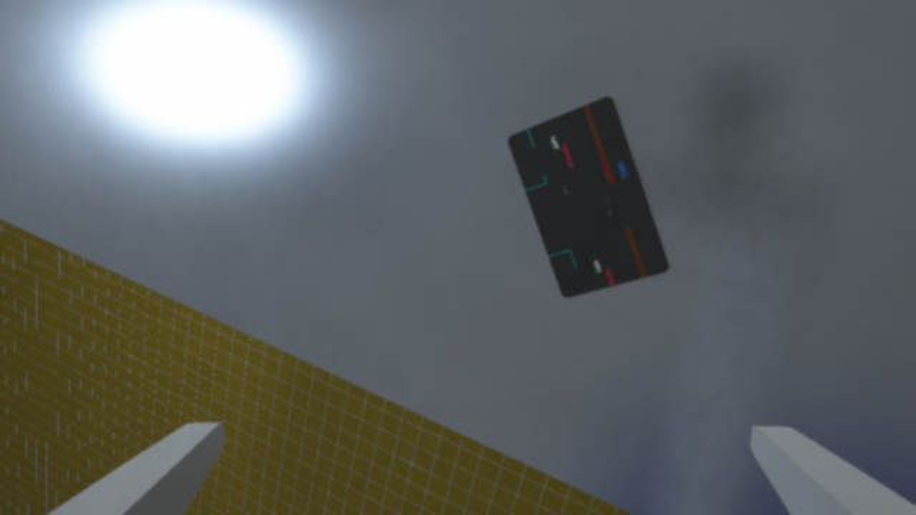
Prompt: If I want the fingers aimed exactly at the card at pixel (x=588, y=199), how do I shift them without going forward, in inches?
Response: right by 2.0in; up by 0.7in

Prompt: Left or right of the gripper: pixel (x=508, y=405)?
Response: right

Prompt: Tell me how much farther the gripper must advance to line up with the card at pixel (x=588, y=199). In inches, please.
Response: 7.2in

